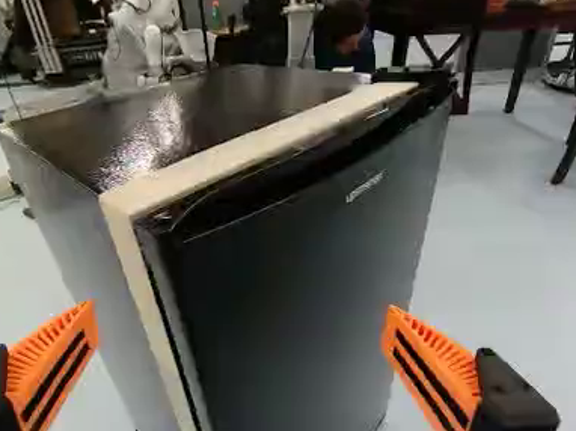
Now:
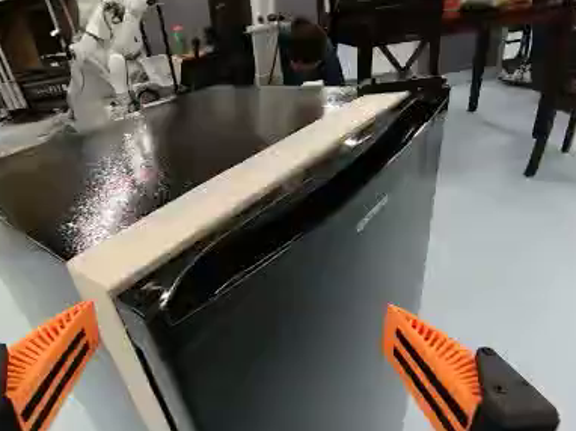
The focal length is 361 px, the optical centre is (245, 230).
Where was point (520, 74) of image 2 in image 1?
[565, 78]
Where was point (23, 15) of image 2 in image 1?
out of view
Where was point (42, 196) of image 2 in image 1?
[81, 146]
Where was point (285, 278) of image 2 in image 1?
[274, 228]
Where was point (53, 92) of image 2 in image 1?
[89, 59]
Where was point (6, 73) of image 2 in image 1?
[46, 36]
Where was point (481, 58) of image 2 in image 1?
[524, 58]
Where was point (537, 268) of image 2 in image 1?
[546, 275]
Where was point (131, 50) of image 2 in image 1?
[168, 22]
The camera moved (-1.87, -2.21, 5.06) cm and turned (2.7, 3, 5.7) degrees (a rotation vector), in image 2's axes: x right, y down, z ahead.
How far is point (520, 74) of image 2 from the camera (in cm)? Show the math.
Same point in image 1: (565, 78)
Lens distortion: too large to triangulate
Depth by eye ≈ 321.6 cm
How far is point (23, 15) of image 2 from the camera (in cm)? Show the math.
Same point in image 1: out of view, so can't triangulate
Depth by eye ≈ 444.2 cm
